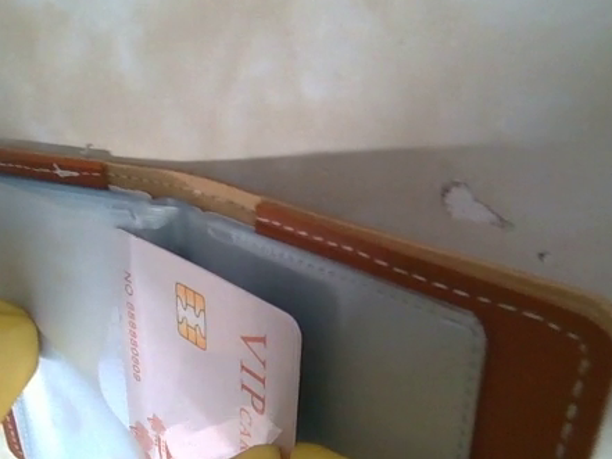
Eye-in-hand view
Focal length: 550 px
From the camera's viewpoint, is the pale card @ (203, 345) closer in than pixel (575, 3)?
No.

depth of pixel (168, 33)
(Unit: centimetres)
10.3 centimetres.

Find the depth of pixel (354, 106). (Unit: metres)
0.093 metres.

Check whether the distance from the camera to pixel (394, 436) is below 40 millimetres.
No.

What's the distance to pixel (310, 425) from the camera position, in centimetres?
10.4 centimetres.

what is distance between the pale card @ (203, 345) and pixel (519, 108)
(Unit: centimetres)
6.5 centimetres.

